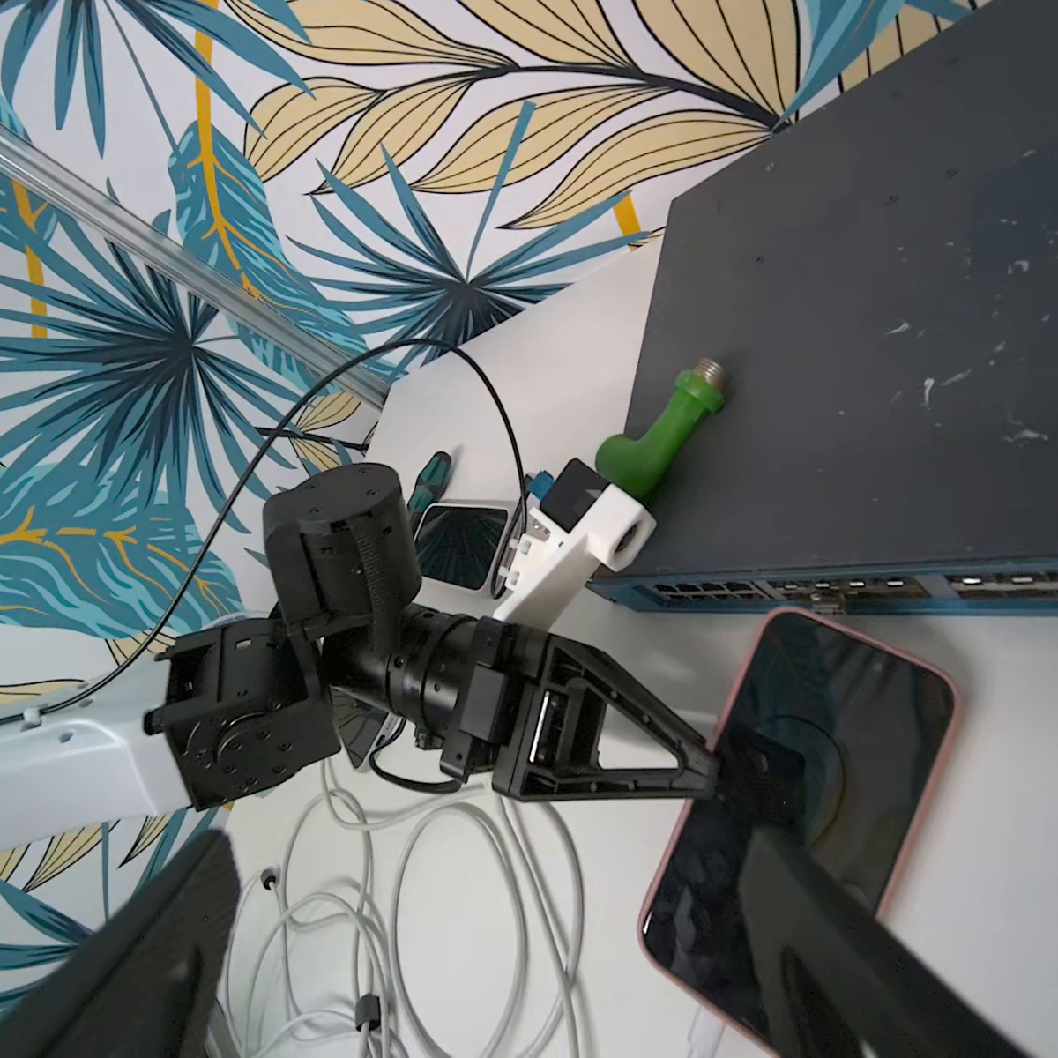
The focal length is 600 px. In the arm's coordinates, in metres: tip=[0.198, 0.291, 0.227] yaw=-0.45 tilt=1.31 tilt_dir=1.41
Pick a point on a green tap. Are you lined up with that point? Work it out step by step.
Green tap: pixel (632, 465)
Going straight down, the gripper lands at: (946, 983)
Offset right in the picture ≈ -0.037 m
Offset up in the picture ≈ 0.217 m
Picture right, in the arm's axes = (cos(yaw), sin(yaw)) = (cos(-0.45), sin(-0.45)) = (0.900, -0.435)
Picture up, in the arm's axes = (-sin(yaw), cos(yaw)) = (0.435, 0.900)
Move = offset right * picture right + offset up * picture up = -0.037 * (0.900, -0.435) + 0.217 * (0.435, 0.900) = (0.061, 0.211) m
Goal = tip + move = (0.198, 0.291) + (0.061, 0.211) = (0.259, 0.502) m
Distance to move = sqrt(0.061^2 + 0.211^2) = 0.220 m
Lined up (within 0.02 m)? 0.220 >= 0.02, so no
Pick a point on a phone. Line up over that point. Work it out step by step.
Phone: pixel (831, 736)
Going straight down, the gripper lands at: (946, 983)
Offset right in the picture ≈ 0.001 m
Offset up in the picture ≈ 0.074 m
Picture right, in the arm's axes = (cos(yaw), sin(yaw)) = (cos(-0.45), sin(-0.45)) = (0.900, -0.435)
Picture up, in the arm's axes = (-sin(yaw), cos(yaw)) = (0.435, 0.900)
Move = offset right * picture right + offset up * picture up = 0.001 * (0.900, -0.435) + 0.074 * (0.435, 0.900) = (0.033, 0.066) m
Goal = tip + move = (0.198, 0.291) + (0.033, 0.066) = (0.231, 0.357) m
Distance to move = sqrt(0.033^2 + 0.066^2) = 0.074 m
Lined up already (within 0.02 m)? 0.074 >= 0.02, so no
